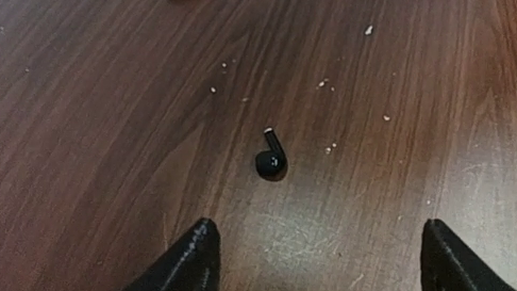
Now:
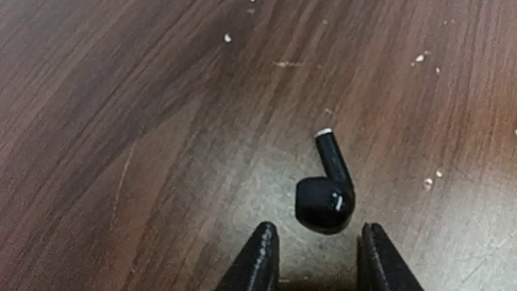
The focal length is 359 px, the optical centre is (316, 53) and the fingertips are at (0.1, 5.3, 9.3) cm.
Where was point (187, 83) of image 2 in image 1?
[195, 117]
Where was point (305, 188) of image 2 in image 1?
[260, 157]
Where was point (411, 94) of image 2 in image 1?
[316, 104]
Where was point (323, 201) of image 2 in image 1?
[268, 162]
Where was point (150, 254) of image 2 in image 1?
[188, 205]
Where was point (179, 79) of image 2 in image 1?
[190, 115]
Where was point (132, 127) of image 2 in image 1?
[169, 144]
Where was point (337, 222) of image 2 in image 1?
[275, 172]
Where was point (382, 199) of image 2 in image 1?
[302, 161]
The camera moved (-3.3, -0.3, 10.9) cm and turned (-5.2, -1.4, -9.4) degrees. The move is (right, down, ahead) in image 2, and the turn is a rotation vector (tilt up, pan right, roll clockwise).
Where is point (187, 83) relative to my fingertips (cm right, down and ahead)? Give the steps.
In image 1: (195, 117)
Lens distortion: small
With the camera's turn undone = (195, 117) rotated by (5.2, 1.4, 9.4) degrees = (200, 64)
Shift in y = 64 - 83 = -19 px
Pixels from centre = 64 - 53 = 11 px
Depth = (focal length * move down - pixels from centre * move ahead) / shift = (359 * (-0.3) - 11 * 10.9) / (-19) = (-107.7 - 119.9) / (-19) = -227.6 / (-19) = 12.0 cm
Right of the camera: about -4.5 cm
Down from the camera: about 1.1 cm
Offset = (right, down, depth) - fingertips = (-4.5, 1.1, 12.0) - (0.1, 5.3, 9.3) = (-4.6, -4.2, 2.7) cm
Between the fingers? no
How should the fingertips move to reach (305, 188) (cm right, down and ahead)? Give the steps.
In image 1: (260, 157)
Lens distortion: small
With the camera's turn undone = (260, 157) rotated by (5.2, 1.4, 9.4) degrees = (257, 113)
Shift in y = 113 - 188 = -75 px
Pixels from centre = 113 - 53 = 60 px
Depth = (focal length * move down - pixels from centre * move ahead) / shift = (359 * (-0.3) - 60 * 10.9) / (-75) = (-107.7 - 654) / (-75) = -761.7 / (-75) = 10.2 cm
Right of the camera: about -0.3 cm
Down from the camera: about 4.0 cm
Offset = (right, down, depth) - fingertips = (-0.3, 4.0, 10.2) - (0.1, 5.3, 9.3) = (-0.4, -1.3, 0.9) cm
Between the fingers? maybe
